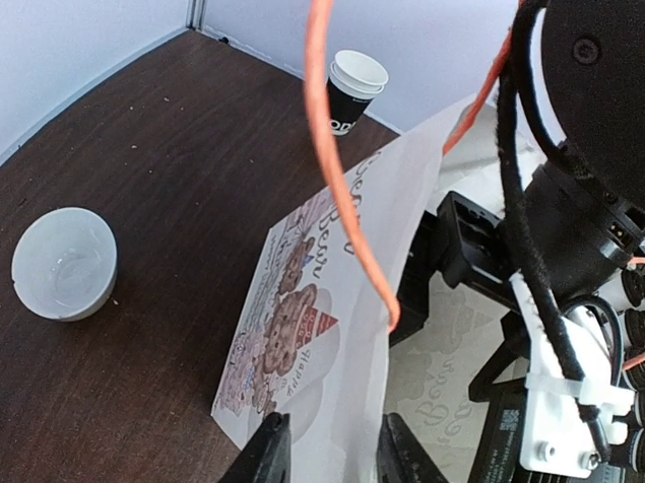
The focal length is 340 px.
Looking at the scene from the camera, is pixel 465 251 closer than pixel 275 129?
Yes

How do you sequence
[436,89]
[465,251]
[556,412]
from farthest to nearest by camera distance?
[436,89] → [465,251] → [556,412]

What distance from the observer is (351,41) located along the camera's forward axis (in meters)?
0.579

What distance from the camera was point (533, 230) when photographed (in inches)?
4.76

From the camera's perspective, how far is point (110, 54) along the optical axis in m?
0.471

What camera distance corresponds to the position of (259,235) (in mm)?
422

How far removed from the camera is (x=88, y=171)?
1.240ft

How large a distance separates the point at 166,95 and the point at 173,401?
0.450 meters

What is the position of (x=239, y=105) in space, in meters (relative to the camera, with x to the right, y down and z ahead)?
(-0.138, -0.225, 0.524)

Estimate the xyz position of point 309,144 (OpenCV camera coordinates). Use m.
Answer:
(-0.021, -0.154, 0.529)

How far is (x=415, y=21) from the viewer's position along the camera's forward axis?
1.657 feet

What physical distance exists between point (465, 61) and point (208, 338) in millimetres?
601

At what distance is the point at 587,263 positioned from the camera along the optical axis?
106mm

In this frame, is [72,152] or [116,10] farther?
[116,10]

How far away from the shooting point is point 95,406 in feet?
0.863

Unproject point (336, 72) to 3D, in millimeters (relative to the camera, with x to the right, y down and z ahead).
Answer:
(20, -250, 464)

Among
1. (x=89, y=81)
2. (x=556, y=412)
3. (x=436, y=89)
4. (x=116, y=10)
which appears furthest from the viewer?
(x=436, y=89)

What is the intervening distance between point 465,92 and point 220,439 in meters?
0.671

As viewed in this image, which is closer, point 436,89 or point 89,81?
point 89,81

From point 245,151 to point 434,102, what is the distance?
38.6 cm

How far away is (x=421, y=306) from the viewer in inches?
5.56

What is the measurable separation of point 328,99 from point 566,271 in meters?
0.468

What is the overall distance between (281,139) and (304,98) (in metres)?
0.125
